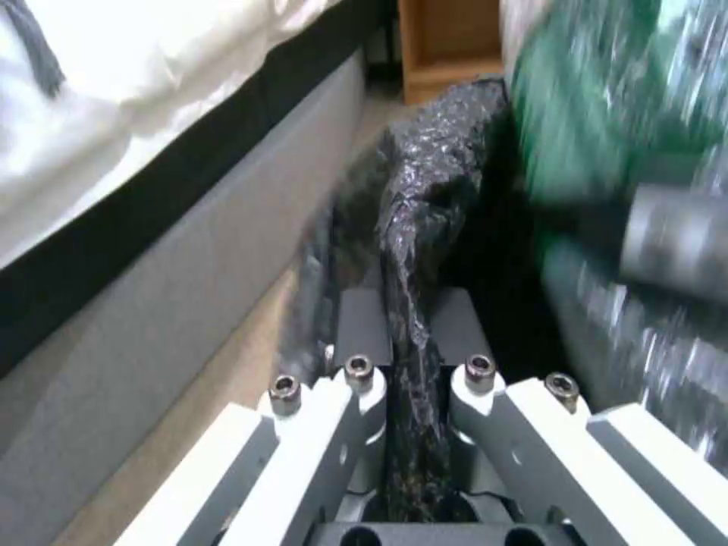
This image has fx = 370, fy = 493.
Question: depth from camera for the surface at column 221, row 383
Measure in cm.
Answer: Close to 56.4cm.

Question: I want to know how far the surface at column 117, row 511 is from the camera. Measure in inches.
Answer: Around 17.6in.

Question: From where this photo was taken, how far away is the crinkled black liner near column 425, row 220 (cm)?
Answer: The depth is 10.9cm.

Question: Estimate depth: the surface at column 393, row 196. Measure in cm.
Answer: Somewhere near 11.2cm.

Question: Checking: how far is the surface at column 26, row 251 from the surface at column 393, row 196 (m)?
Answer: About 0.382m, straight-line.

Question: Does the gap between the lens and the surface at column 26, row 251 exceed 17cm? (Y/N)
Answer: Y.

